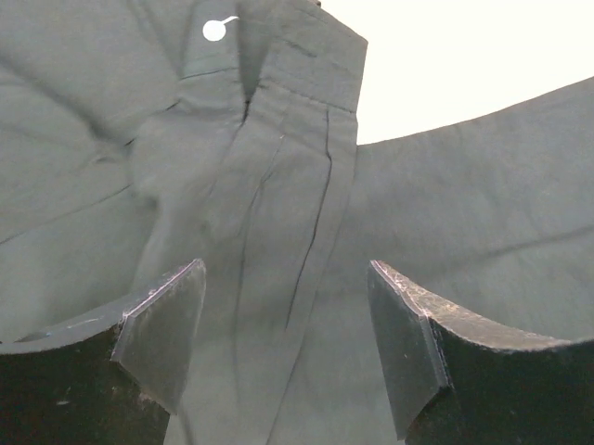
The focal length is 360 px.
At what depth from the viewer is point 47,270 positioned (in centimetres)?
21.8

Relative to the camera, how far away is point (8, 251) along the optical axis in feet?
0.716

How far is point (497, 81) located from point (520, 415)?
252 mm

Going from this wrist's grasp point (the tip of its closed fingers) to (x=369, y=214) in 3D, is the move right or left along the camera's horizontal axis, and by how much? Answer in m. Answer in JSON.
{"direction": "right", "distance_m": 0.051}

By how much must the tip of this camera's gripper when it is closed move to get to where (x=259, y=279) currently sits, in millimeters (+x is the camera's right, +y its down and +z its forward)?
(-19, 16, 74)

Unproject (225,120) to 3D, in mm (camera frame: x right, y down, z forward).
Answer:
(-48, -69, 234)

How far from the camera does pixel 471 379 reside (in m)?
0.065

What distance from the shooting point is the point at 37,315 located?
21.5 cm

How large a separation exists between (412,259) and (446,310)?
5.59 inches

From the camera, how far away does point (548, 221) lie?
9.32 inches

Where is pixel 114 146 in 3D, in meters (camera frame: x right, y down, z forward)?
(-0.117, -0.052, 0.229)

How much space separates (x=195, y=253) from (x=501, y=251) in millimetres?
195

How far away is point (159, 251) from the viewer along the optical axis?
222mm

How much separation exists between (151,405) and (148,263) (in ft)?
0.436

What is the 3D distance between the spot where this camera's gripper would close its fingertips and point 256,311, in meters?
0.082

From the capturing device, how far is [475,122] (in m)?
0.242

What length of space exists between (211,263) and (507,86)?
23.1 cm

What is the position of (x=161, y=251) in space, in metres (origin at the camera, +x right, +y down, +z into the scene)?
(-0.085, 0.015, 0.222)

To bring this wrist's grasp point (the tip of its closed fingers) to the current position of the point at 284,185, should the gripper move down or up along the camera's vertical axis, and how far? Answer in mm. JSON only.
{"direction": "up", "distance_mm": 43}

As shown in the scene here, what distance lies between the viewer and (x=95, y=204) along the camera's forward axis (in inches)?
8.82

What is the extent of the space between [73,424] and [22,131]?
8.95 inches

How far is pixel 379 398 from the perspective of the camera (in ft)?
0.718
